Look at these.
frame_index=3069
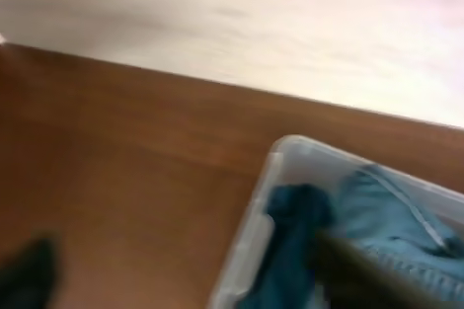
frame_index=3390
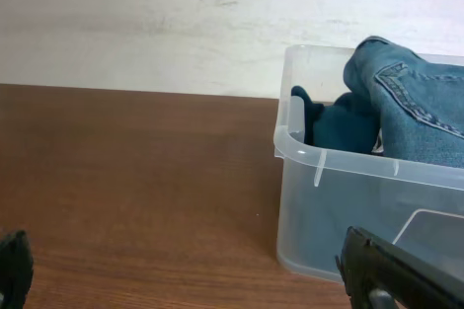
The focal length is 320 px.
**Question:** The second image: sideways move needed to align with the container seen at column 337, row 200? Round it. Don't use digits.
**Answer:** Right: four inches

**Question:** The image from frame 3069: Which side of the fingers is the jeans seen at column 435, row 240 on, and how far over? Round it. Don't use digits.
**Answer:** Right: nine inches

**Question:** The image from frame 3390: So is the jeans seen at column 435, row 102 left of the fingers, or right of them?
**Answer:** Right

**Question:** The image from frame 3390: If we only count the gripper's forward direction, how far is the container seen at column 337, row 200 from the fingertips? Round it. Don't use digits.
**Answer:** Four inches

